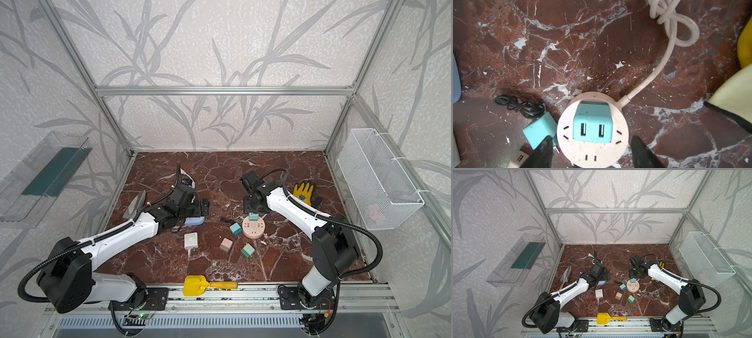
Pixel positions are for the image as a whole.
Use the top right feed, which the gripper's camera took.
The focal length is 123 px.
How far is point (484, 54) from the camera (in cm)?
19.8
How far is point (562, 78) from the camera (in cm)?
19.5
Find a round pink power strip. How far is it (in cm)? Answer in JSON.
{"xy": [590, 159], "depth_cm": 17.7}
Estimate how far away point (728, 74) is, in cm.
17.9
